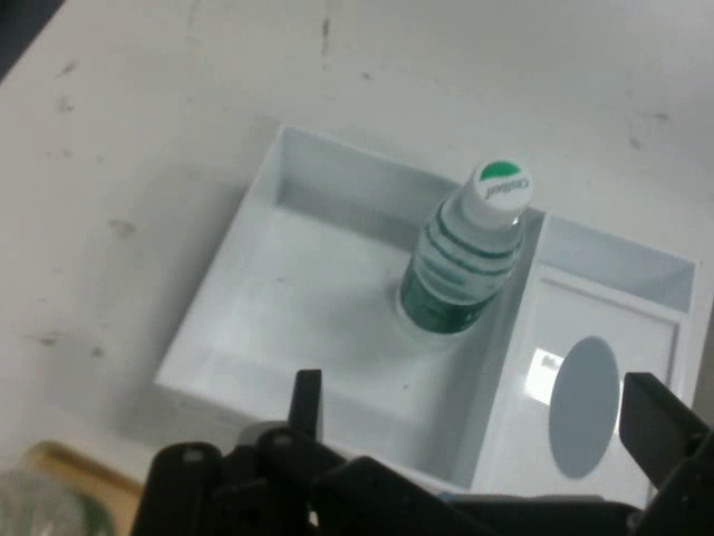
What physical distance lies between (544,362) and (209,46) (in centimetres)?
37.9

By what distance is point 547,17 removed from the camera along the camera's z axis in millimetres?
624

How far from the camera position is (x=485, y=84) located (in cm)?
58.7

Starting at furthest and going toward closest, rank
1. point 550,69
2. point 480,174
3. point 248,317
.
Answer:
point 550,69, point 248,317, point 480,174

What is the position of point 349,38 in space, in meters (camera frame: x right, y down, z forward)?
(-0.007, -0.200, 0.593)

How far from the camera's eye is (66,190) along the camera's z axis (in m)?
0.510

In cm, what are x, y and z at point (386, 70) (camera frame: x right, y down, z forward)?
(2.5, -16.9, 58.3)

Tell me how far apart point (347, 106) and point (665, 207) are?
27.2 cm

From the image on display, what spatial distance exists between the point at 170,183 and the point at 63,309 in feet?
0.398

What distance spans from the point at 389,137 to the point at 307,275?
14.2 cm

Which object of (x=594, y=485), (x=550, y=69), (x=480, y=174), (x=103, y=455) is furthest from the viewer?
(x=550, y=69)

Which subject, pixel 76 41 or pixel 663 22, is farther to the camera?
pixel 663 22

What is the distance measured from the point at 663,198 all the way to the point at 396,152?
221 mm

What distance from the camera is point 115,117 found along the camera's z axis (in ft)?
1.768

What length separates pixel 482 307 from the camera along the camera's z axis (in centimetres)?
42.1

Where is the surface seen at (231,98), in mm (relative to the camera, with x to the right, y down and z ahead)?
(-104, -139, 557)

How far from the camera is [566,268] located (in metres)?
0.505

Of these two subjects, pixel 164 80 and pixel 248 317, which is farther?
pixel 164 80

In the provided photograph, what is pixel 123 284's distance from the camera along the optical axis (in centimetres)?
48.4

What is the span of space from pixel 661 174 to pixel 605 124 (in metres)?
0.063

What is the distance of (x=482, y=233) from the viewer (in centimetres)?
35.4

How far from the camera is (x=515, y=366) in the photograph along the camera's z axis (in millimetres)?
416

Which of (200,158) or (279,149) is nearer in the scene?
(279,149)
